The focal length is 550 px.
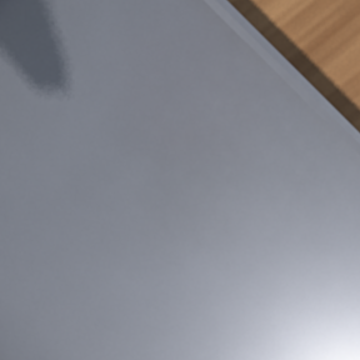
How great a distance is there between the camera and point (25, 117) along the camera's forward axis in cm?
22.0

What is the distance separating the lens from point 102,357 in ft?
0.778

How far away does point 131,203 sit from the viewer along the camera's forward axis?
8.87 inches

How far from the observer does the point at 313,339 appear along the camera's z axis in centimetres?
23.4

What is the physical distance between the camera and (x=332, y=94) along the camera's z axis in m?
0.219

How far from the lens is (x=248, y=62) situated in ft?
0.705

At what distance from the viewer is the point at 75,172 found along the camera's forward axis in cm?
22.4
